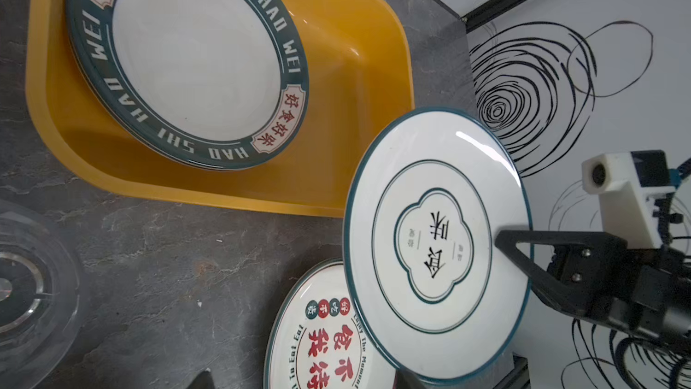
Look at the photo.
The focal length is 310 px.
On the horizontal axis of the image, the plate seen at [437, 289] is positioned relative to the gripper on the right.
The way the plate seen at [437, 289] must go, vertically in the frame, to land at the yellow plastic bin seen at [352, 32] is up.
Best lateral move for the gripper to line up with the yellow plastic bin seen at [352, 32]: right.
